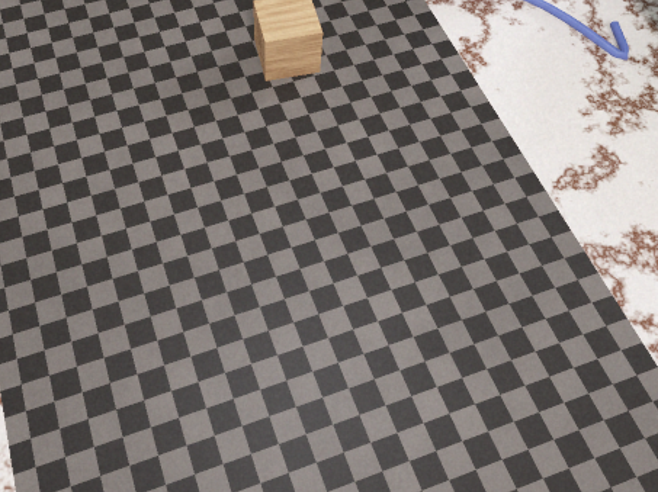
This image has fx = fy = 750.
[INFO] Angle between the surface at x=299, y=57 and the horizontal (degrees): 90 deg
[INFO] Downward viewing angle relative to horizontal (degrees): 62 deg
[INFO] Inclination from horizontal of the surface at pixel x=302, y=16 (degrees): 0 deg
